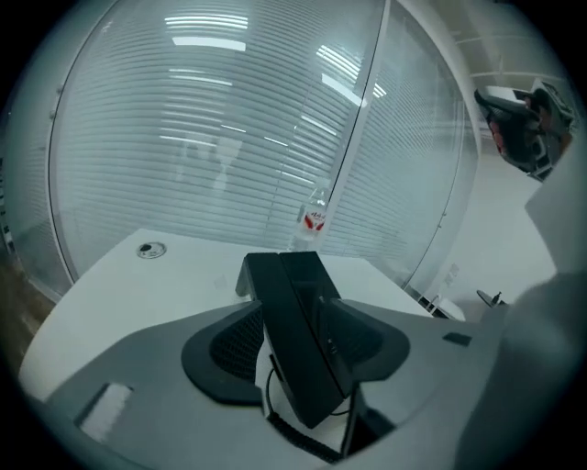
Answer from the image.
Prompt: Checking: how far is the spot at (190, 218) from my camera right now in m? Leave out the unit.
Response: 0.329

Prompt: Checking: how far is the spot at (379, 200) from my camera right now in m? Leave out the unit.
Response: 0.507

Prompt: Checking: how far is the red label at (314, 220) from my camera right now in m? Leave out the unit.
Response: 0.296

